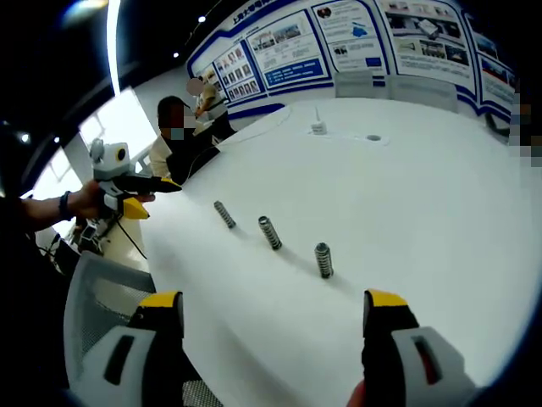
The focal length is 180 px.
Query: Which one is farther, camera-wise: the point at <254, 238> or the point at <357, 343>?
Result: The point at <254, 238>
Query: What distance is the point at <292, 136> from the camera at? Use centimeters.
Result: Approximately 55.5 cm
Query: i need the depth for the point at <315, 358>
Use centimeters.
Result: Approximately 12.9 cm
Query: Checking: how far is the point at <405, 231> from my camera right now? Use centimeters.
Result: Approximately 19.4 cm
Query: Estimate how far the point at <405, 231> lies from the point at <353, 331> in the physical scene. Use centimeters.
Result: Approximately 14.7 cm
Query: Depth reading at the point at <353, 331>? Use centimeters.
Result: Approximately 13.7 cm
